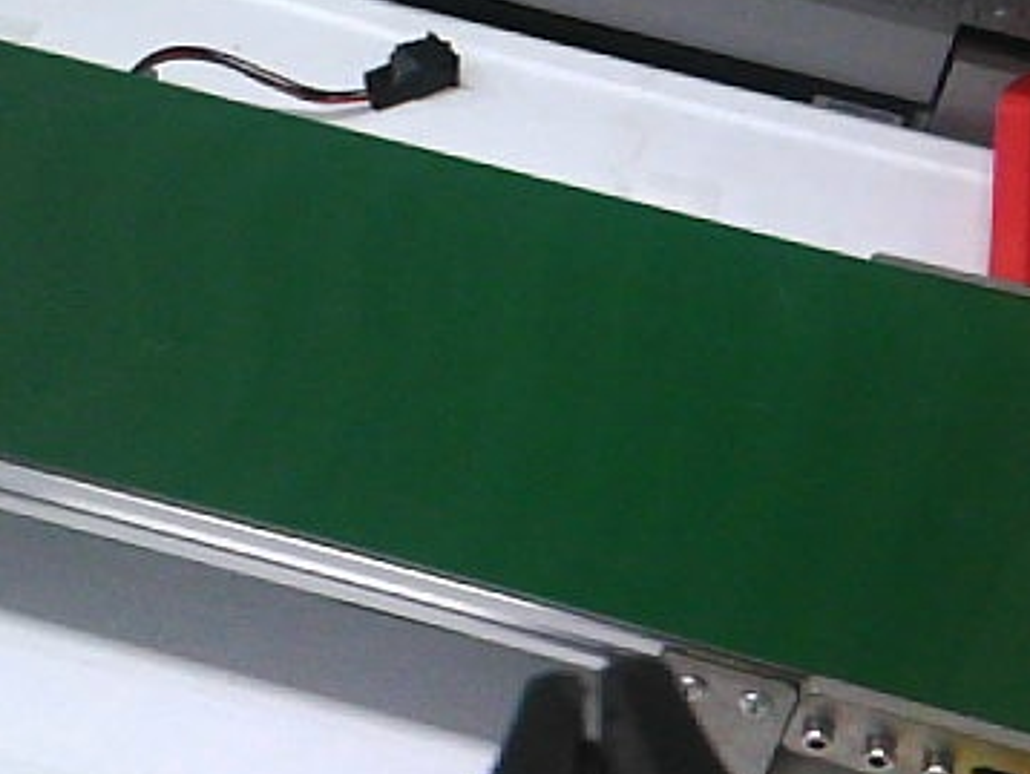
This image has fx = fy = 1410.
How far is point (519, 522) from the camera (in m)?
0.35
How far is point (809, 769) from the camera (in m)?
0.39
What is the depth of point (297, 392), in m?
0.37
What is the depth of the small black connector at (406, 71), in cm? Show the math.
Physical size ≈ 3.8 cm
Endpoints: (367, 85), (457, 55)
Apparent size = sqrt((457 - 367)^2 + (85 - 55)^2) = 95 px
Depth = focal length * physical size / apparent size = 1410 * 3.8 / 95 = 56.4 cm
